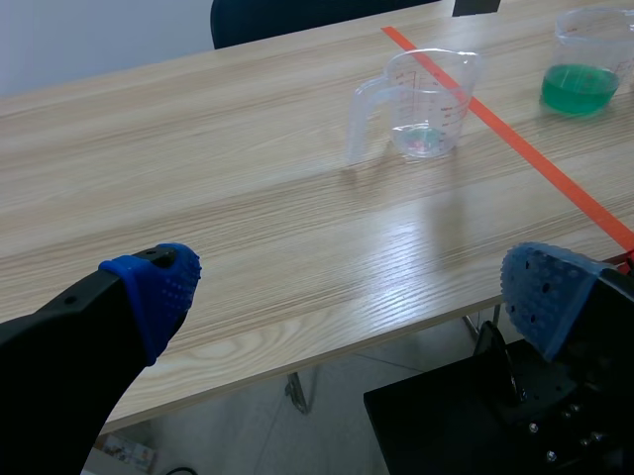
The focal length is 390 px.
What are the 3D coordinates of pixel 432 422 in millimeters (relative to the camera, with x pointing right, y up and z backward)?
(133, -210, -459)

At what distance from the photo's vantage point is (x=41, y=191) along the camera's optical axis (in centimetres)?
44.7

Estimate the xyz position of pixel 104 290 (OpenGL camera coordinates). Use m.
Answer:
(-0.044, -0.009, -0.079)

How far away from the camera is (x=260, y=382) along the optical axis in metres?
0.288

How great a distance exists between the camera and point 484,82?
518mm

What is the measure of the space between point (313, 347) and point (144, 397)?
12.7 cm

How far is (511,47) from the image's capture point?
57.6cm

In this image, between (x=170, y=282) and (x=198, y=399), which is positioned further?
(x=198, y=399)

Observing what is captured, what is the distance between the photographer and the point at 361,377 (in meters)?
1.014

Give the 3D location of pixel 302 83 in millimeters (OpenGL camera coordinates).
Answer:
(-25, 233, -558)

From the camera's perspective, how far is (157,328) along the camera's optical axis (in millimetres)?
96

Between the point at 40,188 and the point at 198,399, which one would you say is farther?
the point at 40,188

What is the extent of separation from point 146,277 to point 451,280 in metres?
0.275

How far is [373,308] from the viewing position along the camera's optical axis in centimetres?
31.0

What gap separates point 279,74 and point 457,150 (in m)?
0.303

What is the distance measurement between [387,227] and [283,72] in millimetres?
351

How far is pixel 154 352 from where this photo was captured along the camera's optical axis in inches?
3.76

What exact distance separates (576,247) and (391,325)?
0.581 ft

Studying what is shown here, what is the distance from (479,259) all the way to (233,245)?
0.220 m

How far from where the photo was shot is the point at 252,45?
662 mm

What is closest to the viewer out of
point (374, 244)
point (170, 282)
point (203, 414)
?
point (170, 282)

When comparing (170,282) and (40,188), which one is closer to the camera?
(170,282)

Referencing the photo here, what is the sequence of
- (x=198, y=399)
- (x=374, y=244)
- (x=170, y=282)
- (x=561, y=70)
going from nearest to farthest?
(x=170, y=282) → (x=198, y=399) → (x=374, y=244) → (x=561, y=70)
